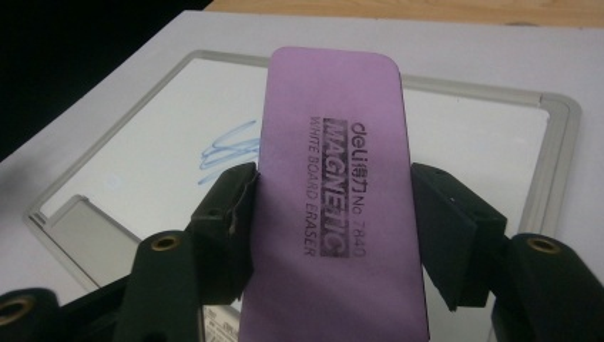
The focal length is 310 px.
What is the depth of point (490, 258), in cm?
6.8
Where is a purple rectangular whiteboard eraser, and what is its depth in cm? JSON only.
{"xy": [334, 289], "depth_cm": 8.2}
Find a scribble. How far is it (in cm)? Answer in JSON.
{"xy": [227, 150], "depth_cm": 30.8}
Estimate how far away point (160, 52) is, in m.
0.518
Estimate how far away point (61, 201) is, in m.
0.340
